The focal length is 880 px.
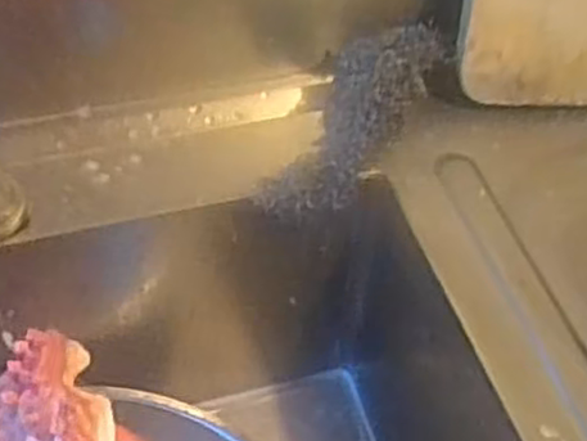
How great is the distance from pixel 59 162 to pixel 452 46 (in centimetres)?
25.6

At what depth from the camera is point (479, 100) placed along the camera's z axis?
0.566m

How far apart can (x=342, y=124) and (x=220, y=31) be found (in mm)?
103

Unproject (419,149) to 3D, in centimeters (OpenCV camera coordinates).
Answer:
(7.9, -4.4, 55.3)

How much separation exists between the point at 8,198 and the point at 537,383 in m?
0.299

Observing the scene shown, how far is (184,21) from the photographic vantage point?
538 mm

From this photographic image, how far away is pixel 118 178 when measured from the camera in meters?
0.531

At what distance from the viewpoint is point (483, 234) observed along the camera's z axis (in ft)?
1.694

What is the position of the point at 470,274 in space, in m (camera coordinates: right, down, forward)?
(0.100, 0.030, 0.495)

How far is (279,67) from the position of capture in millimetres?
576

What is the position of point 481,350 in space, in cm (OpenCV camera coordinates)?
(9.9, 6.8, 46.5)

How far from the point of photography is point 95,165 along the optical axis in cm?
53.5

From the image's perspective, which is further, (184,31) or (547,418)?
(184,31)

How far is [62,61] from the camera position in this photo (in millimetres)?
525

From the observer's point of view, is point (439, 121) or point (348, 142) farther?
point (439, 121)

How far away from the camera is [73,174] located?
1.752 feet

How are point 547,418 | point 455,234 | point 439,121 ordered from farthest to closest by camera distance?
point 439,121, point 455,234, point 547,418

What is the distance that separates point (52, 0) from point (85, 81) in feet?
0.197

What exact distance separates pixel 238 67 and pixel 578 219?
233 millimetres

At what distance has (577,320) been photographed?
1.578 feet

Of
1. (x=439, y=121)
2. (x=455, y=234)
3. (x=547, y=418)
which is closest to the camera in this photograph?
(x=547, y=418)

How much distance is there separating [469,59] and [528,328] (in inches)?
7.00

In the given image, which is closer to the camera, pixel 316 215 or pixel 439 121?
pixel 316 215
